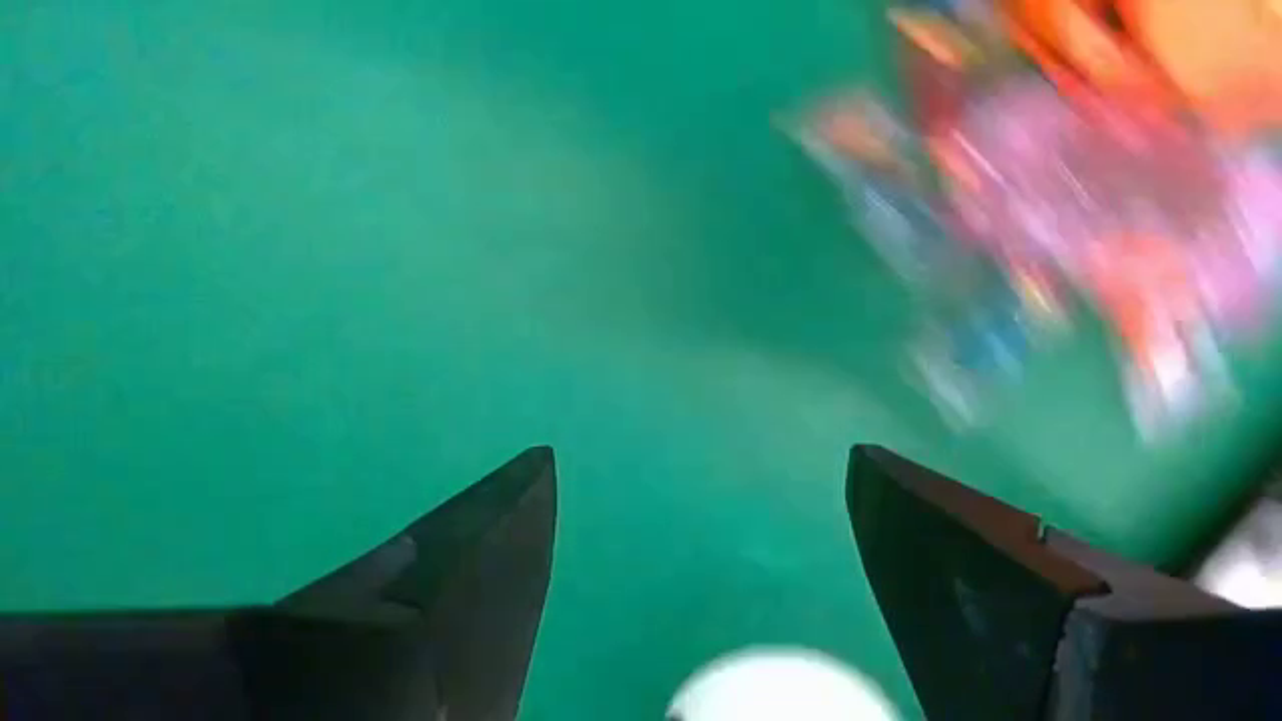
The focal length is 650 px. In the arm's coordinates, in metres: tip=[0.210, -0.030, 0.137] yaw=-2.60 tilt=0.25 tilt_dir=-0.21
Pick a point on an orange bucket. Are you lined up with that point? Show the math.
Orange bucket: pixel (1218, 57)
Where the gripper would land: (752, 339)
Offset right in the picture ≈ 0.147 m
Offset up in the picture ≈ 0.097 m
Picture right, in the arm's axes = (cos(yaw), sin(yaw)) = (cos(-2.60), sin(-2.60)) = (-0.857, -0.516)
Picture up, in the arm's axes = (-sin(yaw), cos(yaw)) = (0.516, -0.857)
Move = offset right × picture right + offset up × picture up = 0.147 × (-0.857, -0.516) + 0.097 × (0.516, -0.857) = (-0.076, -0.159) m
New position = tip + move = (0.210, -0.030) + (-0.076, -0.159) = (0.134, -0.189) m
Length of the move = √((-0.076)² + (-0.159)²) = 0.176 m
Lined up (within 0.02 m)? 0.176 ≥ 0.02, so no
